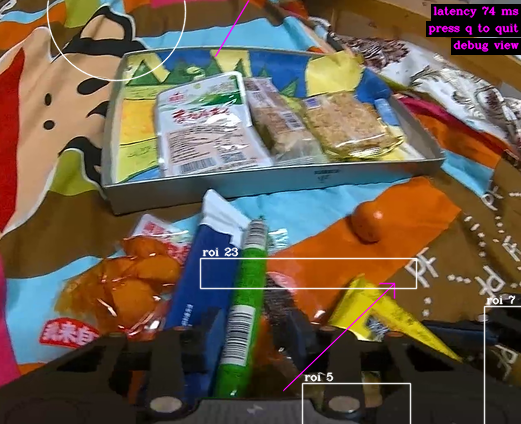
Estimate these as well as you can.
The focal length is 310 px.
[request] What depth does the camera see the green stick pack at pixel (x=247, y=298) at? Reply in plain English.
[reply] 16.8 centimeters.
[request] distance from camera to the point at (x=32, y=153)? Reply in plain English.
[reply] I'd estimate 23.2 centimeters.
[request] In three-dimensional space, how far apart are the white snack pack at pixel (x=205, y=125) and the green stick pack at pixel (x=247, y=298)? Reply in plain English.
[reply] Roughly 19.4 centimeters.
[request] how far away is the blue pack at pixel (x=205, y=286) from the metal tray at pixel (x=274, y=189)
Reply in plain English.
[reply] Approximately 12.3 centimeters.
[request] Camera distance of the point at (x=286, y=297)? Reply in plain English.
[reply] Depth: 19.0 centimeters.
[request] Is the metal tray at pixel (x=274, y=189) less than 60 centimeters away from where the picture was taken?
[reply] Yes
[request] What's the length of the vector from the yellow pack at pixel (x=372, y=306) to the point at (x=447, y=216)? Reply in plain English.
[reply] That's roughly 15.1 centimeters.
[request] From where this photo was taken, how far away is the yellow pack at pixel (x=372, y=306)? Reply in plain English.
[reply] Close to 17.2 centimeters.
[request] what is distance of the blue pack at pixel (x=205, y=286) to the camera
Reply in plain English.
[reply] Roughly 16.6 centimeters.
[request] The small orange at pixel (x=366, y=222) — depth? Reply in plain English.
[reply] The camera is 23.5 centimeters from the small orange at pixel (x=366, y=222).
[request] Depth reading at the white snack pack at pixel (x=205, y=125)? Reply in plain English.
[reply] 29.6 centimeters from the camera.
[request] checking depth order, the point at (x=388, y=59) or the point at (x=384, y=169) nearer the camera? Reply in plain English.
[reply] The nearer one is the point at (x=384, y=169).
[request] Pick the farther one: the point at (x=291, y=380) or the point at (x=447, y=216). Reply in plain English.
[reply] The point at (x=447, y=216) is further away.
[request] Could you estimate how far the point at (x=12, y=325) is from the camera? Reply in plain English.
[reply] The camera is 12.5 centimeters from the point at (x=12, y=325).
